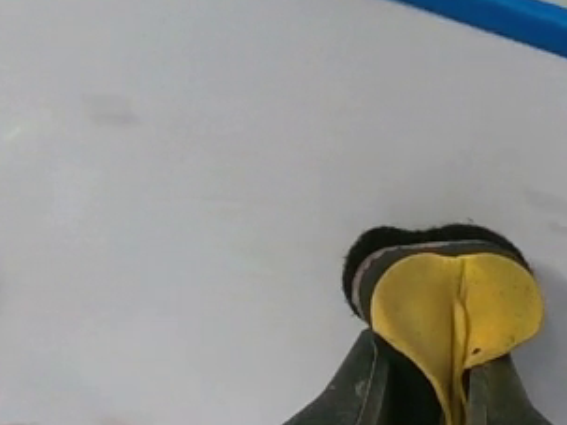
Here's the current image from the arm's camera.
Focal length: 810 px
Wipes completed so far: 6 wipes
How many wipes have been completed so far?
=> 6 wipes have been completed so far.
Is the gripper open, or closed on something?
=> Closed on something
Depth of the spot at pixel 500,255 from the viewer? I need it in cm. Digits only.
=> 12.8
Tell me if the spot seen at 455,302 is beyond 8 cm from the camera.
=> yes
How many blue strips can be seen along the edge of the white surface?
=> There is one blue strip.
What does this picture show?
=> A gripper pinches a soft, layered yellow and black object above a whitish surface with a blue strip at the top right.
